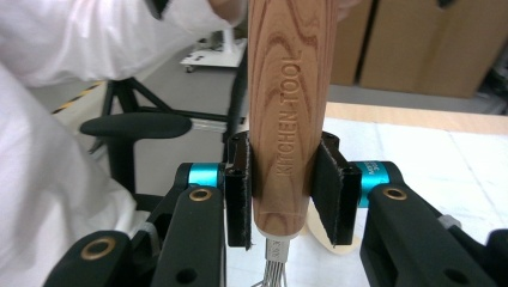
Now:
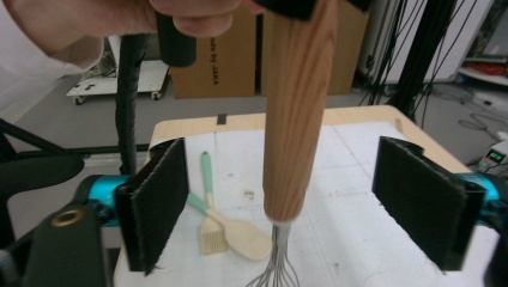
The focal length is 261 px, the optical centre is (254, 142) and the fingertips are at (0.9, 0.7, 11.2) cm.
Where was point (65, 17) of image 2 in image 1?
out of view
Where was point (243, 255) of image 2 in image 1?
[323, 244]
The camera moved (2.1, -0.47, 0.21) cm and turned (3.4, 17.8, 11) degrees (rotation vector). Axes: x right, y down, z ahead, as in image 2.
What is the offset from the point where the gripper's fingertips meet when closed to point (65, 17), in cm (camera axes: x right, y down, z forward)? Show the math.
Match in image 1: out of view, so can't triangulate
Depth ≈ 15.9 cm
Right of the camera ≈ -11.7 cm
Down from the camera ≈ -7.8 cm
From the fingertips = (right, down, depth) - fingertips = (-11.7, -7.8, 15.9) - (0.9, 0.7, 11.2) = (-12.6, -8.5, 4.7) cm
Between the fingers? no
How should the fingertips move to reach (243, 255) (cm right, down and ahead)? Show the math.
Match in image 1: (323, 244)
Lens distortion: small
Without the rotation = (323, 244) rotated by (-3.4, -17.8, -11) degrees = (261, 250)
Parallax in x = 261 - 243 = 18 px
Pixels from centre = 261 - 254 = 7 px
Depth = (focal length * move right - pixels from centre * move ahead) / parallax = (261 * 2.1 - 7 * 0.21) / 18 = (548.1 - 1.47) / 18 = 546.63 / 18 = 30.4 cm
Right of the camera = (x - centre x) * depth / focal length = (243 - 254) * 30.4 / 261 = -1.3 cm
Down from the camera = (y - centre y) * depth / focal length = (255 - 142) * 30.4 / 261 = 13.2 cm
From the fingertips = (right, down, depth) - fingertips = (-1.3, 13.2, 30.4) - (0.9, 0.7, 11.2) = (-2.2, 12.5, 19.2) cm
Between the fingers? no
